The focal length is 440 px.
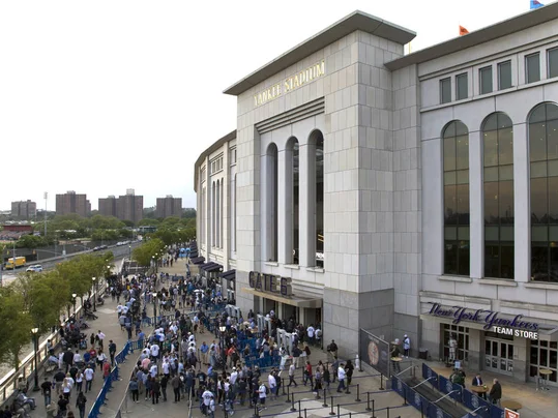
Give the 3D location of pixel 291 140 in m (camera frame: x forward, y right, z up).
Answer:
(32.99, 0.92, 5.11)

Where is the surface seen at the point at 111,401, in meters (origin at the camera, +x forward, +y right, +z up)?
(20.36, -7.65, -8.81)

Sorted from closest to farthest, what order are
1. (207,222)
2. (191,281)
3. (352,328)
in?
(352,328) < (191,281) < (207,222)

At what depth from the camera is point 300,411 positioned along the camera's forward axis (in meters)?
18.4

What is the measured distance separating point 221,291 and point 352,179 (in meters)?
24.2

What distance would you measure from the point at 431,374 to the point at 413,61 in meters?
17.3

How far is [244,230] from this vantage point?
120 ft

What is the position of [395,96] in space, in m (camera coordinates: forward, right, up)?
(27.10, 7.15, 6.86)

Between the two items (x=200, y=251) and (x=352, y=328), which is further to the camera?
(x=200, y=251)

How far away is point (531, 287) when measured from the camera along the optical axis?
21.1 metres

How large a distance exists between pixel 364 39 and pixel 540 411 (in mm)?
20625

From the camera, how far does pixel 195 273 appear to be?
245ft

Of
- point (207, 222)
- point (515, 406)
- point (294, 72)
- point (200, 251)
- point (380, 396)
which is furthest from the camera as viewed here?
point (200, 251)

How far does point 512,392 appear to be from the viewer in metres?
19.9

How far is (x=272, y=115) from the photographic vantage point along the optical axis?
109 feet

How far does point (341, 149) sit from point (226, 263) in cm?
2576

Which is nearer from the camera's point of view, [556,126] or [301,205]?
[556,126]

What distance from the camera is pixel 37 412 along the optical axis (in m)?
19.4

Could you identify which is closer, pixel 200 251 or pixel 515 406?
pixel 515 406

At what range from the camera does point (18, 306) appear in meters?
22.2

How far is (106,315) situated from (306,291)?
2061 cm

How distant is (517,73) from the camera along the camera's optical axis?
22013 mm

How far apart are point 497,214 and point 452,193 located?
2700 millimetres
